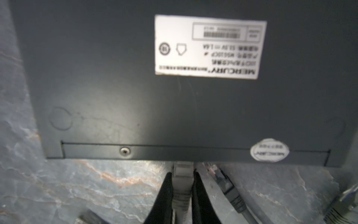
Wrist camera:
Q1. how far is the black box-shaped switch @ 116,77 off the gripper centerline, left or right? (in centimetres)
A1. 2.9 centimetres to the left

